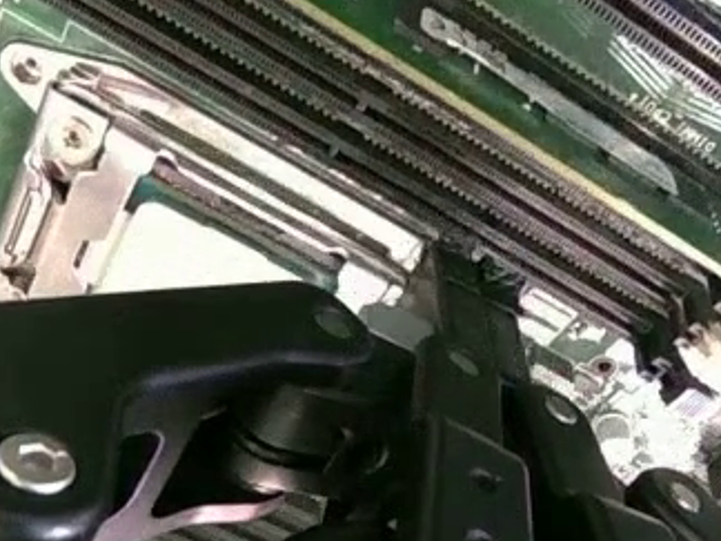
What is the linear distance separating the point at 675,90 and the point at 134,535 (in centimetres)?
11.1

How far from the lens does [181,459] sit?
10.5cm

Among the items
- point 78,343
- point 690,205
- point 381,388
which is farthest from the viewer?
point 690,205

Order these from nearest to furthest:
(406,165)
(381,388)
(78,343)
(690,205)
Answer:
(78,343) < (381,388) < (690,205) < (406,165)

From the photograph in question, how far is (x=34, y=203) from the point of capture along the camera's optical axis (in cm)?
17.2

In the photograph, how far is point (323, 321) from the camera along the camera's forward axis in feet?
0.38

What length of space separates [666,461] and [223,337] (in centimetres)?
13.4

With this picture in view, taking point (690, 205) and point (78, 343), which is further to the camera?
point (690, 205)

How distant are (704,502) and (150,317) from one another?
0.251 feet

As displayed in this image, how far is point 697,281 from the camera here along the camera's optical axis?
0.546 ft

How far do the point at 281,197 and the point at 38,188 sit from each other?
0.150ft

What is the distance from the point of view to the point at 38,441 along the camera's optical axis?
0.07m

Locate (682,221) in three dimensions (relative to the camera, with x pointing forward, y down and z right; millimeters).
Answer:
(131, -7, 48)

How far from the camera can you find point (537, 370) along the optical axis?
179 millimetres

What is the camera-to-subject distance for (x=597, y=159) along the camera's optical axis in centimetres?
13.0

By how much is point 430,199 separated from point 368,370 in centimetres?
5.5

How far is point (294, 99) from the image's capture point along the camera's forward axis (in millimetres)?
158

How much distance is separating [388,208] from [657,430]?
0.263 feet

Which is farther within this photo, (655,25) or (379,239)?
(379,239)

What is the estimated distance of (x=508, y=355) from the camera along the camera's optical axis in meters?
0.14

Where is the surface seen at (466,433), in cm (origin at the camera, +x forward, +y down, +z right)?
(9.7, 1.8, 1.2)

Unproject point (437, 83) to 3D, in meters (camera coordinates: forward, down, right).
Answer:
(0.119, -0.024, 0.010)

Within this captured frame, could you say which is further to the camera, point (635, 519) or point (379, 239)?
point (379, 239)
